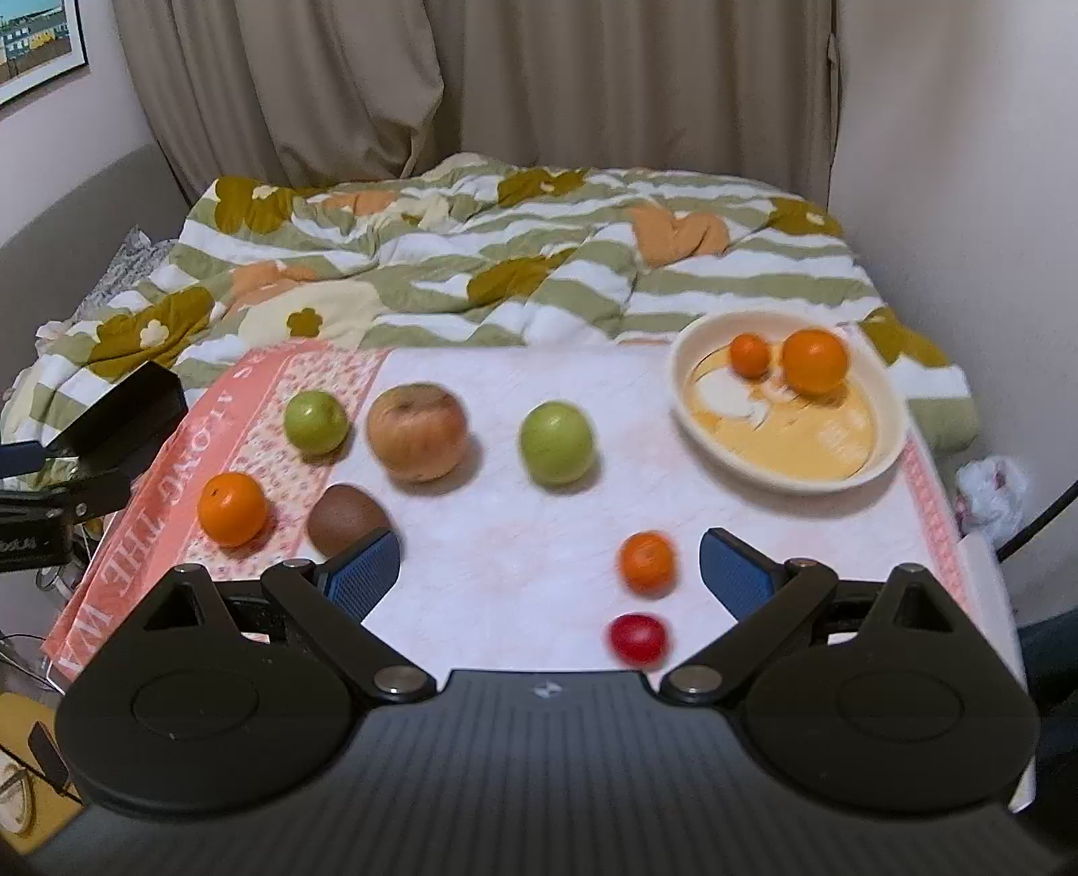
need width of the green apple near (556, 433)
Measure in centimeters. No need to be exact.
5 centimeters

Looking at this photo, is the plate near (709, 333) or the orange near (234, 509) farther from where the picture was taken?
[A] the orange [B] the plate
B

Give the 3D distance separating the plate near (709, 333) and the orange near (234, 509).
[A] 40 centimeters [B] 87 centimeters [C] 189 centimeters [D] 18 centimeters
A

